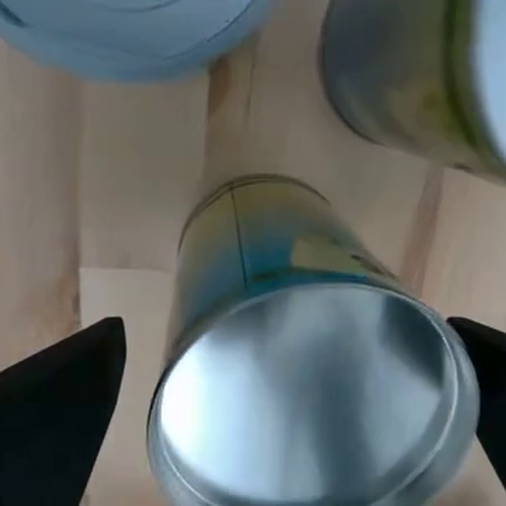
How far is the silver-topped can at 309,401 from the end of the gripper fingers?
Around 1.8 cm

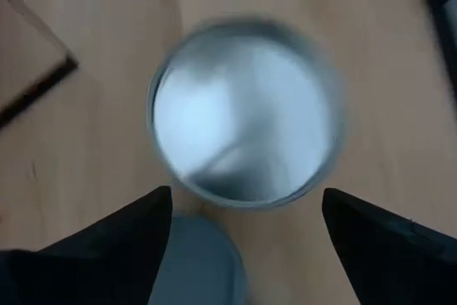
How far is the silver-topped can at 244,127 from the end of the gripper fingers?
Around 3.1 cm

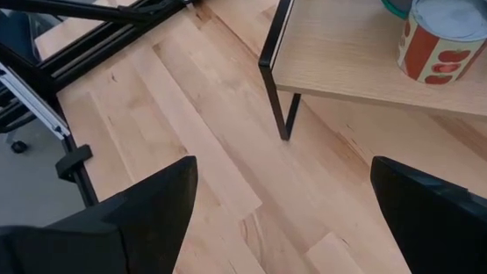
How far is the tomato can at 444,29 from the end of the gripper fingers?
Around 18.7 cm

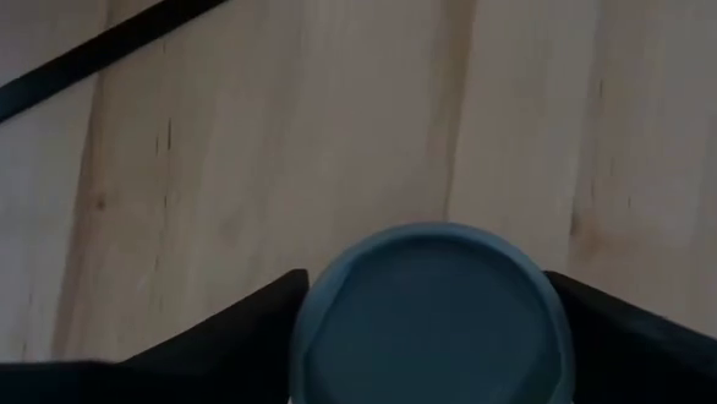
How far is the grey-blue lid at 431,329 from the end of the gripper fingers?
Around 1.7 cm

